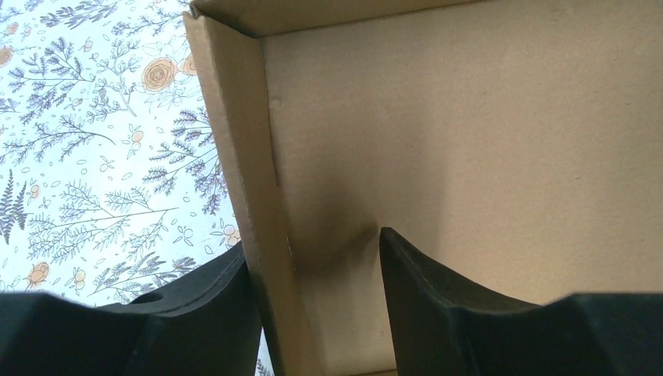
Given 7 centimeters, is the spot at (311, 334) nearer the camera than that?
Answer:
No.
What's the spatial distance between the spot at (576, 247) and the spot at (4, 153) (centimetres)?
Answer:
~49.8 centimeters.
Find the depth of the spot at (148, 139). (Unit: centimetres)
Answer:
~30.7 centimeters.
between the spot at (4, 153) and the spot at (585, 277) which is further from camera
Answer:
The spot at (4, 153).
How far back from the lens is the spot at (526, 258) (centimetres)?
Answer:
~16.8 centimeters.
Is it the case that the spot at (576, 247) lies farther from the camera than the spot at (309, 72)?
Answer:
Yes.
